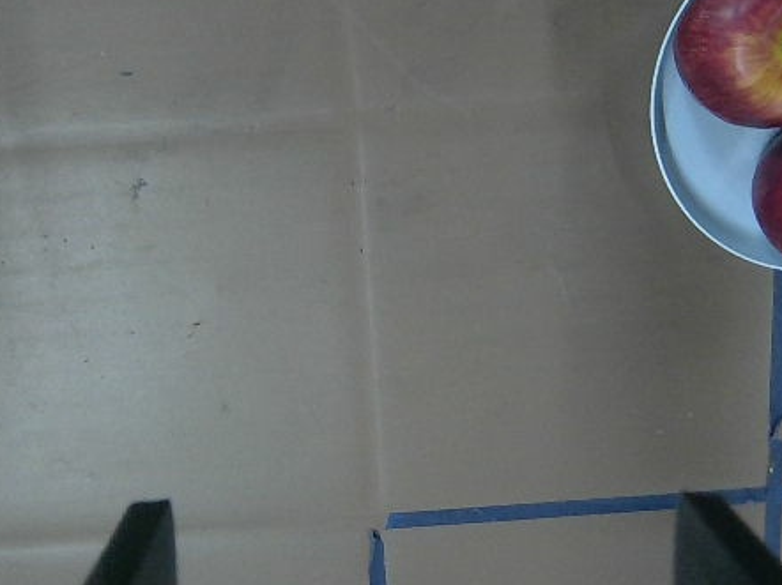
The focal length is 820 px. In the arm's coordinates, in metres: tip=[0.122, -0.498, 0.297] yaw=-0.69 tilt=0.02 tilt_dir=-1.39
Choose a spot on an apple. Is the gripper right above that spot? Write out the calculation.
Apple: pixel (770, 30)
Going straight down, the gripper lands at: (377, 266)
Gap right in the picture ≈ 0.174 m
Gap up in the picture ≈ 0.115 m
Picture right, in the arm's axes = (cos(yaw), sin(yaw)) = (cos(-0.69), sin(-0.69)) = (0.771, -0.637)
Picture up, in the arm's axes = (-sin(yaw), cos(yaw)) = (0.637, 0.771)
Move = gap right * picture right + gap up * picture up = 0.174 * (0.771, -0.637) + 0.115 * (0.637, 0.771) = (0.207, -0.022) m
New position = tip + move = (0.122, -0.498) + (0.207, -0.022) = (0.329, -0.520) m
Distance to move = sqrt(0.207^2 + (-0.022)^2) = 0.208 m
Lined up (within 0.02 m)? 0.208 >= 0.02, so no
